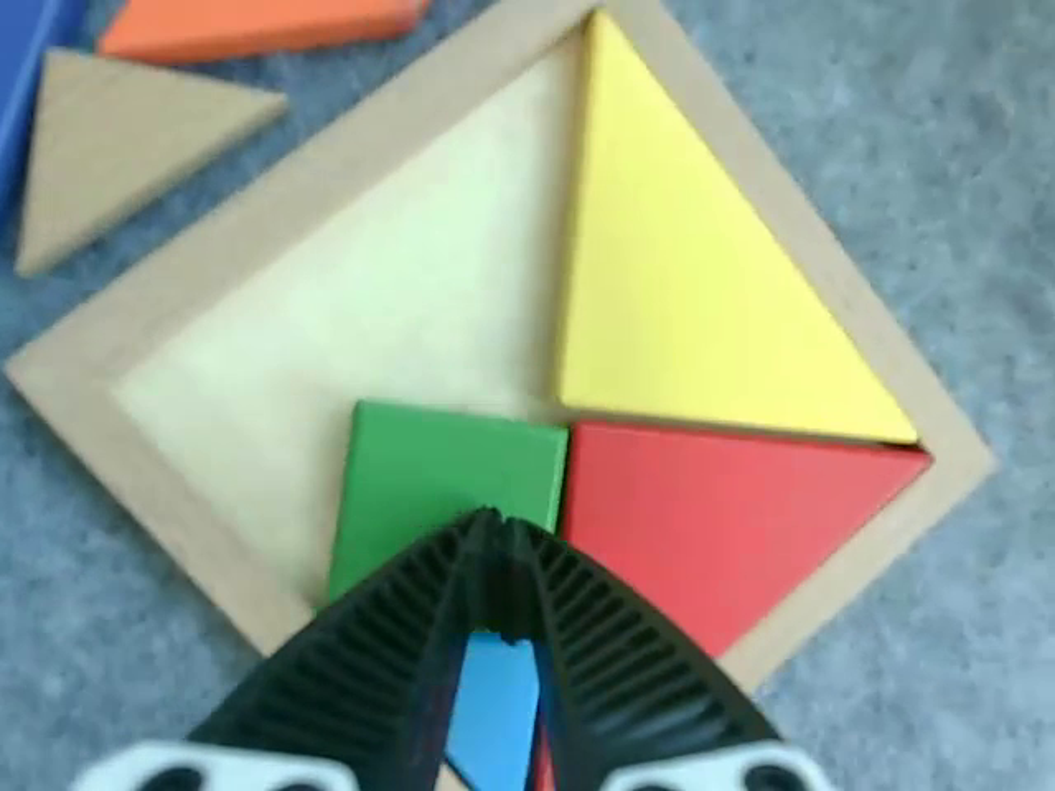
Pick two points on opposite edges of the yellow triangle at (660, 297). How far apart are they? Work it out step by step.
Physical size ≈ 4.6 cm
Edge pixels: (554, 377), (762, 222)
Size in the image = sqrt((762 - 554)^2 + (377 - 222)^2) = 259 px
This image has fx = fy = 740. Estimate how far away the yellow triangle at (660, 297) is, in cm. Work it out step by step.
Depth = focal length * physical size / size in the image = 740 * 4.6 / 259 = 13.1 cm
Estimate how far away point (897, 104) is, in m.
0.143
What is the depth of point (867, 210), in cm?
14.2
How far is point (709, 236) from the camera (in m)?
0.129
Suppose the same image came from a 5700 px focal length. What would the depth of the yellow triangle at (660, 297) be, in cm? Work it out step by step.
Depth = focal length * physical size / size in the image = 5700 * 4.6 / 259 = 101.2 cm
